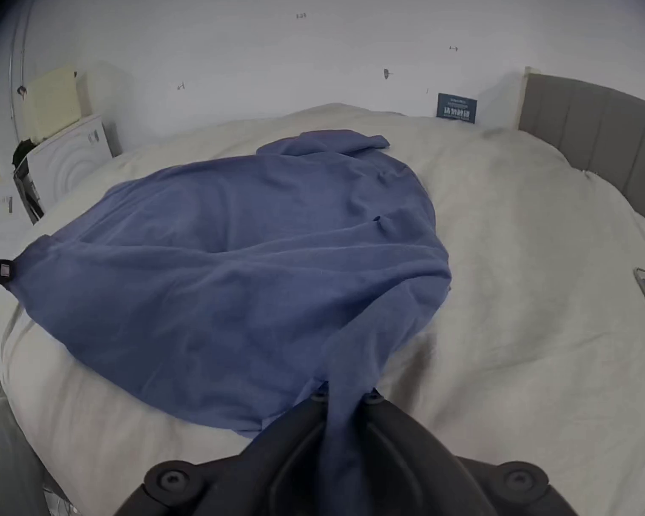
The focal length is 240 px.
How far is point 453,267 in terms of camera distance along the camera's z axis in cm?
17.0

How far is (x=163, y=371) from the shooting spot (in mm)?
118

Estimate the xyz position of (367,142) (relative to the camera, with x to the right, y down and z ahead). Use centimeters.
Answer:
(6.7, -18.2, 34.8)

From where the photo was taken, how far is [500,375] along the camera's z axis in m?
0.103

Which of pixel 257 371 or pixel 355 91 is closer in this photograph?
pixel 257 371

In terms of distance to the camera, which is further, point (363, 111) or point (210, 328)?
point (363, 111)

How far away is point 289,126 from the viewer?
0.597m

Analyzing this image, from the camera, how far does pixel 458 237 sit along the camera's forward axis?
19.5 centimetres

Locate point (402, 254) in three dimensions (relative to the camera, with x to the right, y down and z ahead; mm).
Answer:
(51, -3, 151)

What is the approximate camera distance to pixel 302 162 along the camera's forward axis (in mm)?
296

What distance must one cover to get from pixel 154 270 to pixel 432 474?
205mm

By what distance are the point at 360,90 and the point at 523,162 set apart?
2.462ft

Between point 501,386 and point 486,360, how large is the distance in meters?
0.019

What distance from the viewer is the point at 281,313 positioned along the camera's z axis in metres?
0.136

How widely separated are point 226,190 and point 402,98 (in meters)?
0.922

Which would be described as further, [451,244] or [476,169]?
[476,169]

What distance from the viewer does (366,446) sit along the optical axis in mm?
67

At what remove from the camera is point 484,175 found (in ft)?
0.940

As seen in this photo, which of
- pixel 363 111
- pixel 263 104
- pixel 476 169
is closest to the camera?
pixel 476 169

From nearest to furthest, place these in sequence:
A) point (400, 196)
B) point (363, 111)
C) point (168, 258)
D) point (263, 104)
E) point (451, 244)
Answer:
point (168, 258) < point (451, 244) < point (400, 196) < point (363, 111) < point (263, 104)

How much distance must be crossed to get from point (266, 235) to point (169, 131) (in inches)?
53.64

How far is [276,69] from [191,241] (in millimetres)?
1013

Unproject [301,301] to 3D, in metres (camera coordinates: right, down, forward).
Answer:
(-0.012, 0.025, 0.137)
